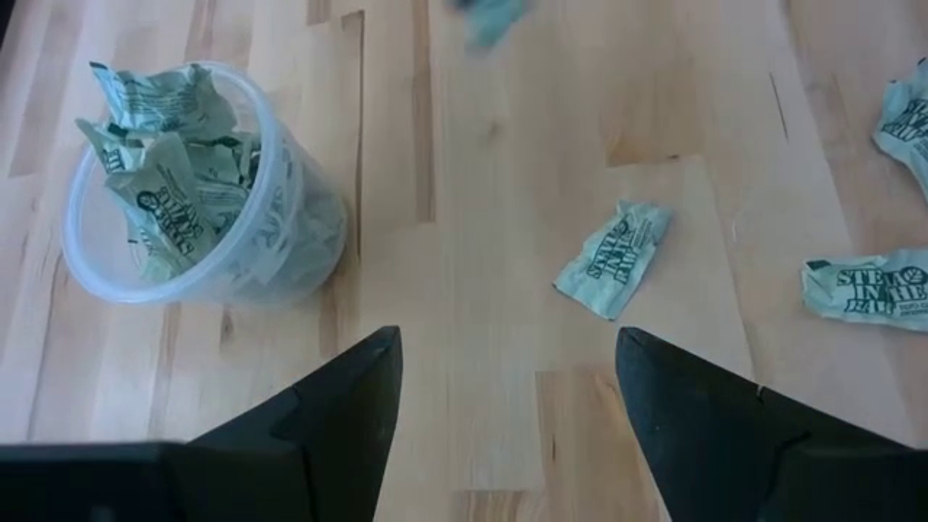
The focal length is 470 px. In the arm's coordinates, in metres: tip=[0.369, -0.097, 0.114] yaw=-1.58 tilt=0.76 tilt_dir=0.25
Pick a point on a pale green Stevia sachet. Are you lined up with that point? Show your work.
Pale green Stevia sachet: pixel (867, 289)
Spot straight below the gripper: (550, 395)
Error right in the picture ≈ 0.123 m
Error up in the picture ≈ 0.033 m
Picture right, in the arm's axes = (cos(yaw), sin(yaw)) = (cos(-1.58), sin(-1.58)) = (-0.009, -1.000)
Picture up, in the arm's axes = (-sin(yaw), cos(yaw)) = (1.000, -0.009)
Move = error right * picture right + error up * picture up = 0.123 * (-0.009, -1.000) + 0.033 * (1.000, -0.009) = (0.032, -0.123) m
Goal = tip + move = (0.369, -0.097) + (0.032, -0.123) = (0.401, -0.220) m
Distance to move = sqrt(0.032^2 + (-0.123)^2) = 0.127 m
Lined up (within 0.02 m)? 0.127 >= 0.02, so no
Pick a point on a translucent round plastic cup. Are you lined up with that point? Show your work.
Translucent round plastic cup: pixel (271, 260)
Spot straight below the gripper: (550, 395)
Error right in the picture ≈ -0.107 m
Error up in the picture ≈ 0.053 m
Picture right, in the arm's axes = (cos(yaw), sin(yaw)) = (cos(-1.58), sin(-1.58)) = (-0.009, -1.000)
Picture up, in the arm's axes = (-sin(yaw), cos(yaw)) = (1.000, -0.009)
Move = error right * picture right + error up * picture up = -0.107 * (-0.009, -1.000) + 0.053 * (1.000, -0.009) = (0.054, 0.107) m
Goal = tip + move = (0.369, -0.097) + (0.054, 0.107) = (0.423, 0.010) m
Distance to move = sqrt(0.054^2 + 0.107^2) = 0.120 m
Lined up (within 0.02 m)? 0.120 >= 0.02, so no
